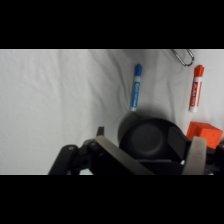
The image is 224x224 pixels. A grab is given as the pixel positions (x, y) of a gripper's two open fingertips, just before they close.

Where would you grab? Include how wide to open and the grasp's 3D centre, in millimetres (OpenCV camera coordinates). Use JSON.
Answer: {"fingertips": [[128, 87], [143, 89]], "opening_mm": 43, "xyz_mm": [65, -68, 331]}

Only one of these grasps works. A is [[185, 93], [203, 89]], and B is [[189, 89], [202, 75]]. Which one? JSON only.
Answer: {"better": "A", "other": "slips"}

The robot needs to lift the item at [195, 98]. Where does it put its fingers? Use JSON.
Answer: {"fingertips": [[187, 89], [202, 89]]}

